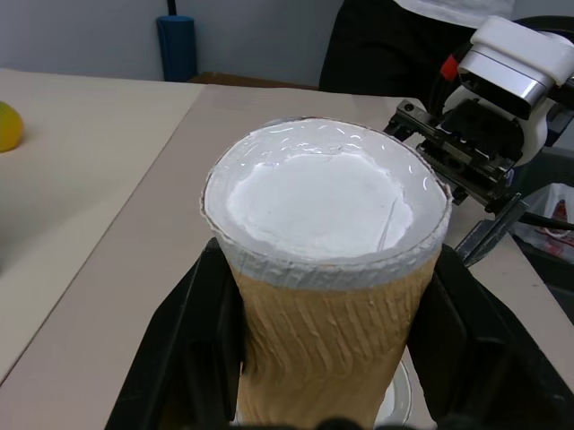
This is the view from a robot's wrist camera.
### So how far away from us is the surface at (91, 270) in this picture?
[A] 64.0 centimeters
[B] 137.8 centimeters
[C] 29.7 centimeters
[C] 29.7 centimeters

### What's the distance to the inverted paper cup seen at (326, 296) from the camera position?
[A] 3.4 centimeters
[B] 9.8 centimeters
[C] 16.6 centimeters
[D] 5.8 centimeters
[D] 5.8 centimeters

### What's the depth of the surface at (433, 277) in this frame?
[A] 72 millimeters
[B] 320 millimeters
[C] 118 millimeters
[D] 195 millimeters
[A] 72 millimeters

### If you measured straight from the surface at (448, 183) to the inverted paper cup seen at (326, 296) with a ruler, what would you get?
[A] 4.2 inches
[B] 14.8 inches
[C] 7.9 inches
[C] 7.9 inches

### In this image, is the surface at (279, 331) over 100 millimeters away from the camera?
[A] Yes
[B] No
[B] No

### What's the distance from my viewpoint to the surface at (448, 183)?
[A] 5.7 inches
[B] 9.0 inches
[B] 9.0 inches

